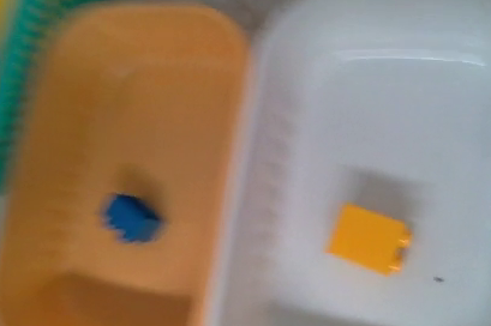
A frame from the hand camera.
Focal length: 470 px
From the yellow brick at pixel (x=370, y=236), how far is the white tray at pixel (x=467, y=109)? 4.1 in
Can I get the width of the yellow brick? 1.7 in
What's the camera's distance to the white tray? 11.5 in
